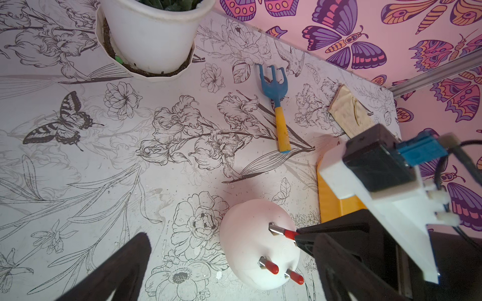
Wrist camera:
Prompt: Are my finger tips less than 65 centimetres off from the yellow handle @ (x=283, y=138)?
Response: Yes

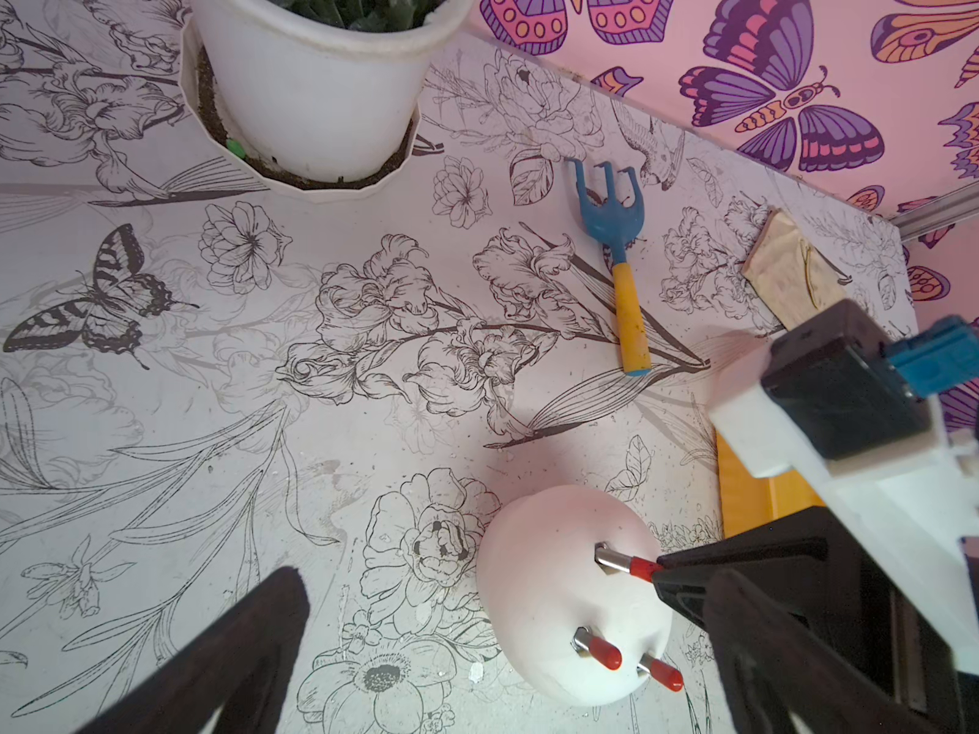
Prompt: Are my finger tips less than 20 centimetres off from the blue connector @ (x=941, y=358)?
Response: Yes

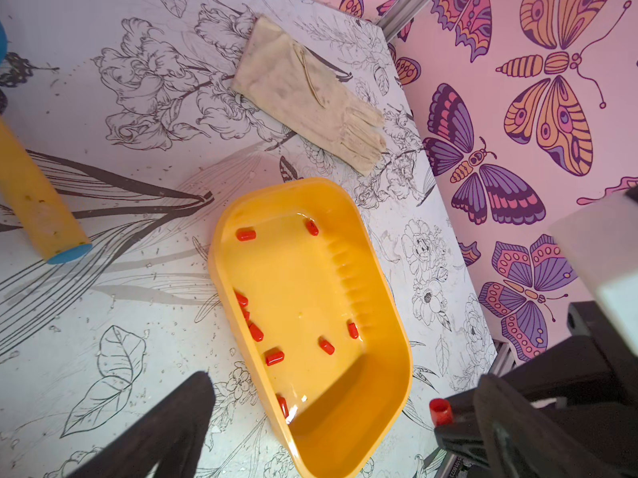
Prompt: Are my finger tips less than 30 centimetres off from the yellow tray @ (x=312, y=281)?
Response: Yes

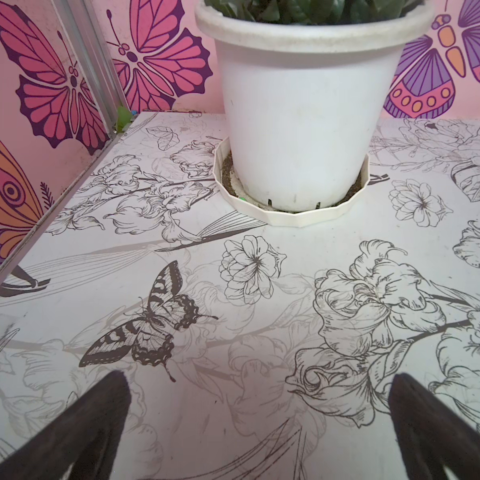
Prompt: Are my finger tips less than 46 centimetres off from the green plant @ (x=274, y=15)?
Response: Yes

